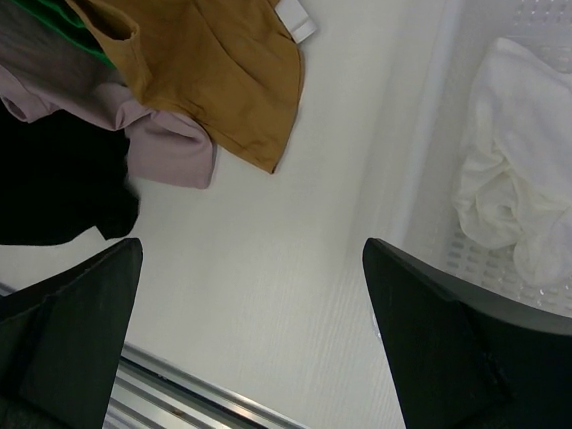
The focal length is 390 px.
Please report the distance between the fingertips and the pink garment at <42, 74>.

15.4 inches, roughly.

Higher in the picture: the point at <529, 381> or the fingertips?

The fingertips are higher in the picture.

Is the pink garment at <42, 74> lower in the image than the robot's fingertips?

No.

